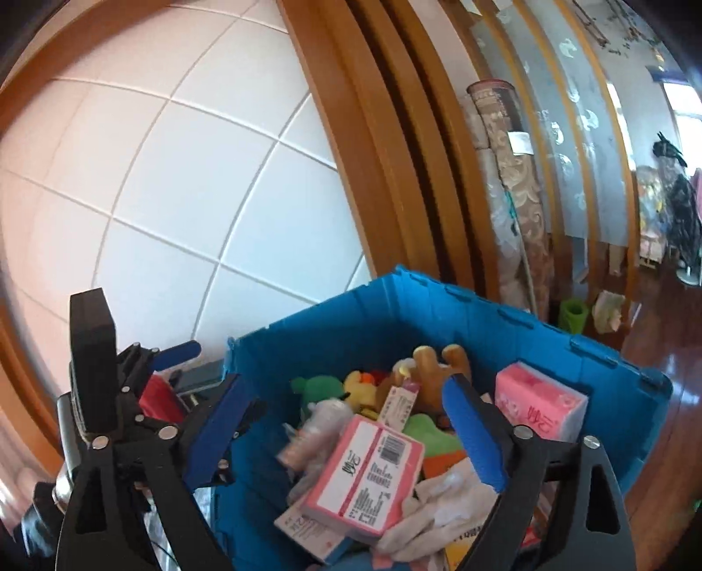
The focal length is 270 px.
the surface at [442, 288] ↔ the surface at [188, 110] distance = 87.1 cm
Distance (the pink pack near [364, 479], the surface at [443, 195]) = 79.8 cm
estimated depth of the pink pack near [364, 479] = 19.7 cm
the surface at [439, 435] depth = 29.1 cm
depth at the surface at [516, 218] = 86.0 cm
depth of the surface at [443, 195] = 76.4 cm
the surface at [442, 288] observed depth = 42.5 cm
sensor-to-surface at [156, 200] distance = 62.9 cm
